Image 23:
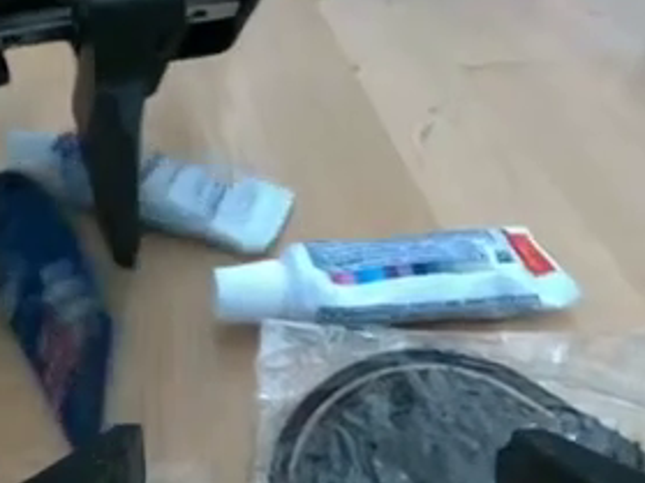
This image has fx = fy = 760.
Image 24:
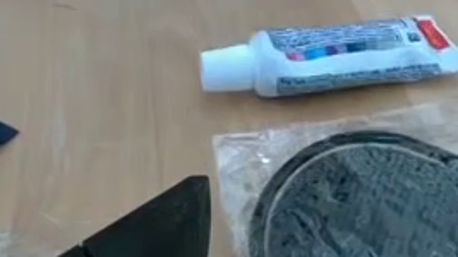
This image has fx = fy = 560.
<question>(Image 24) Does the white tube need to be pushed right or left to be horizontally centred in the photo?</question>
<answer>left</answer>
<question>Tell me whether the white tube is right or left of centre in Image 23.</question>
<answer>right</answer>
